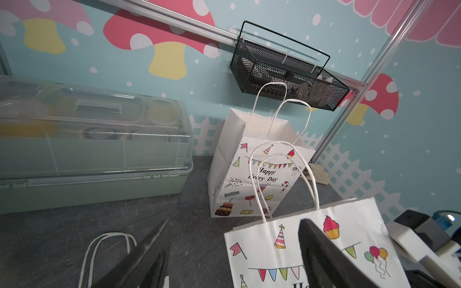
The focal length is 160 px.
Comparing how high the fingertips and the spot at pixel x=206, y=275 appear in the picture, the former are higher.
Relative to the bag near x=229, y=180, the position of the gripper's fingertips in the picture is lower.
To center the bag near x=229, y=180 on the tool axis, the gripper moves 0.8 cm left and 17.9 cm down.
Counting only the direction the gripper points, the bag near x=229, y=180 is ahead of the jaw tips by 25.4 cm.
